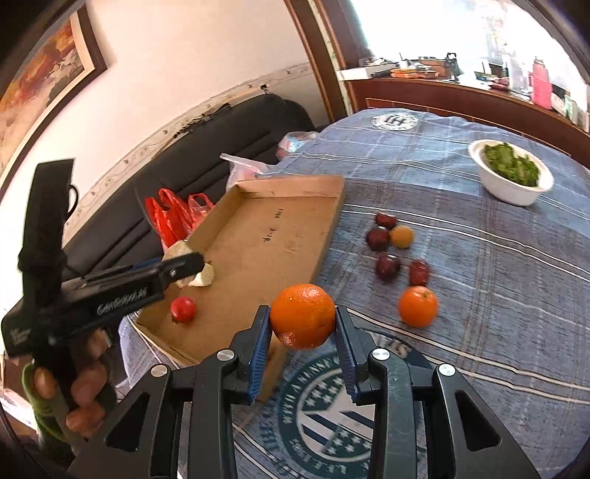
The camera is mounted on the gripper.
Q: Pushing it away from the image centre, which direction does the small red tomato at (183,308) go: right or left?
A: left
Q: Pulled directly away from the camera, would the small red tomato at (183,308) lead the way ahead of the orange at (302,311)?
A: yes
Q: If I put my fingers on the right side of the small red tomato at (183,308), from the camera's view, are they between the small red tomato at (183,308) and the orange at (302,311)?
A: yes
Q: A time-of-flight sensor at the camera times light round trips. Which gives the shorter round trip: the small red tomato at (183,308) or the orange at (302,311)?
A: the orange
